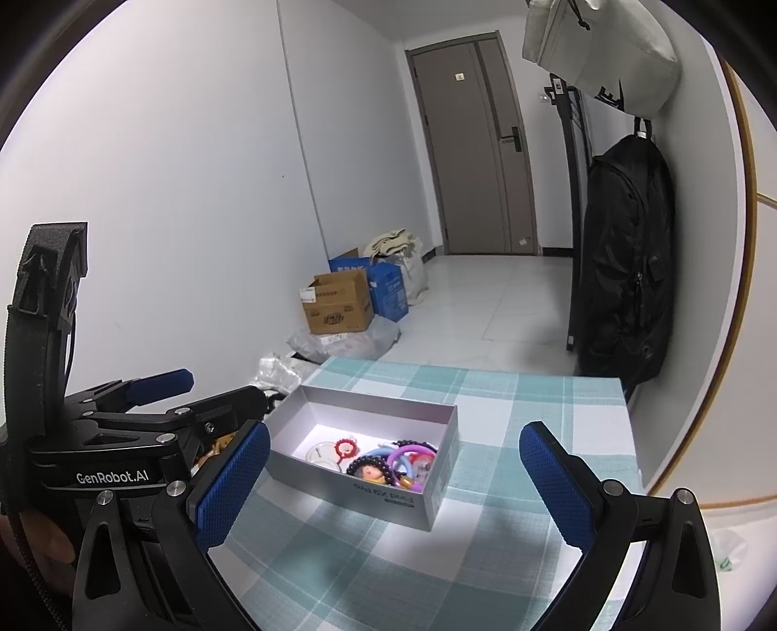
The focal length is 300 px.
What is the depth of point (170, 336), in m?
0.795
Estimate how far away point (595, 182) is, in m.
0.384
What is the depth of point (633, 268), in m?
0.326
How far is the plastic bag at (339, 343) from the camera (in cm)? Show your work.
True span ≈ 46.3 cm
Endpoints: (296, 352), (399, 333)
Span in pixels = √((399 − 296)² + (352 − 333)²) = 105 px
Distance = focal length × true span / span in pixels = 300 × 46.3 / 105 = 132.3 cm
